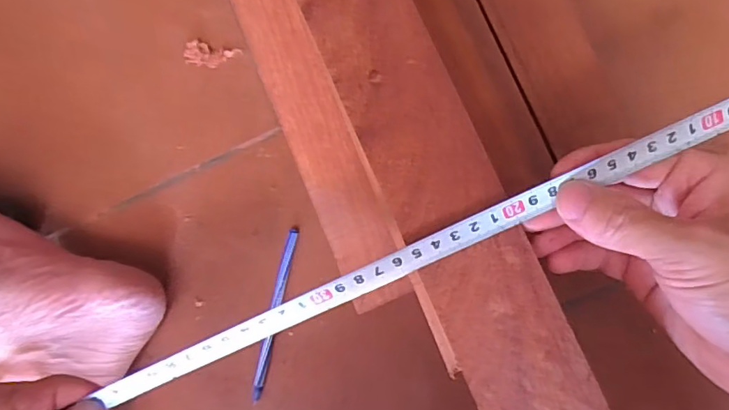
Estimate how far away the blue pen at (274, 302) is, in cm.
41.4
